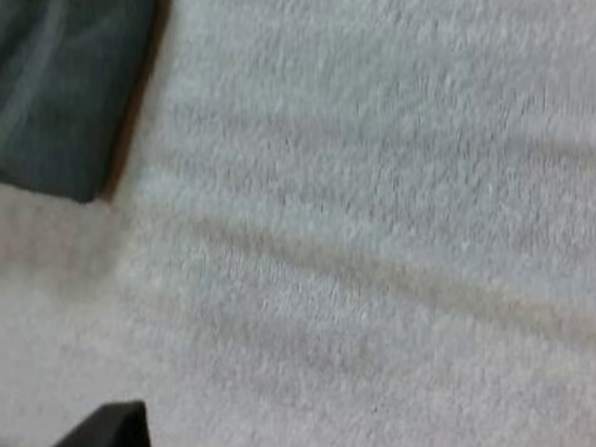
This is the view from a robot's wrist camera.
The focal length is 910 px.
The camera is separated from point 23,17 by 554 millimeters.
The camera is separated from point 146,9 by 521 millimeters.
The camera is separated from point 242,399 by 454 millimeters.
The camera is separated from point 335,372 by 425 millimeters.
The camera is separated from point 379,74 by 435 millimeters.
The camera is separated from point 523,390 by 370 millimeters.
